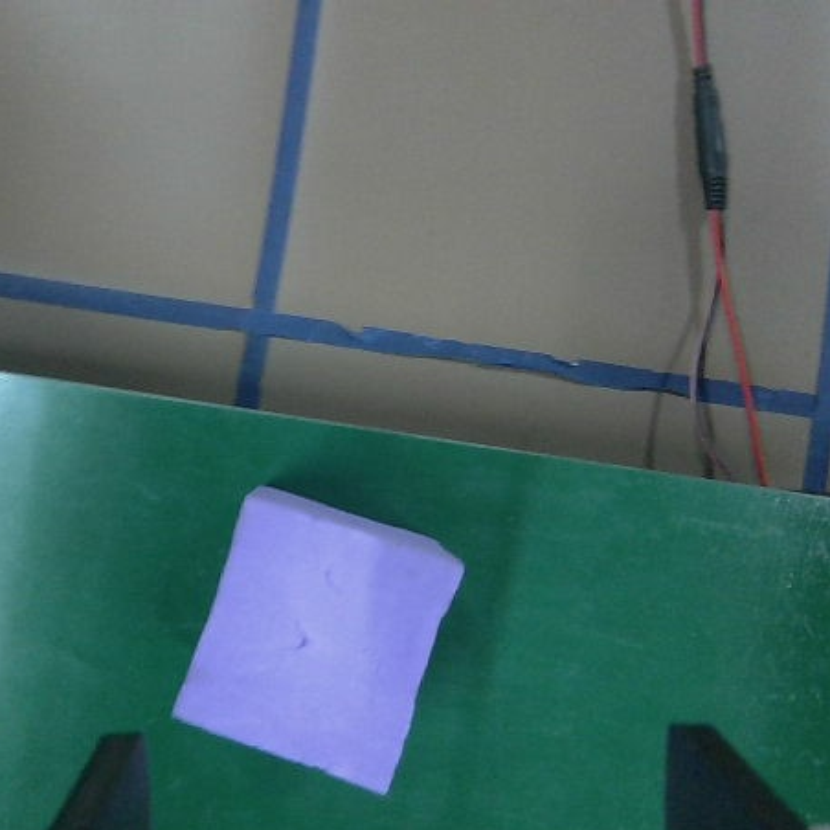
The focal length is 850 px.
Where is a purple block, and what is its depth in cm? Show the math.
Location: (331, 597)
Edges: (279, 755), (360, 518)
Span in pixels = √((360 - 279)² + (755 - 518)²) = 250 px
Physical span ≈ 7.2 cm
Distance = focal length × physical span / span in pixels = 850 × 7.2 / 250 = 24.5 cm
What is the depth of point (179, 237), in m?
0.347
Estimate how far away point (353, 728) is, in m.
0.244
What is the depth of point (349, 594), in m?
0.245
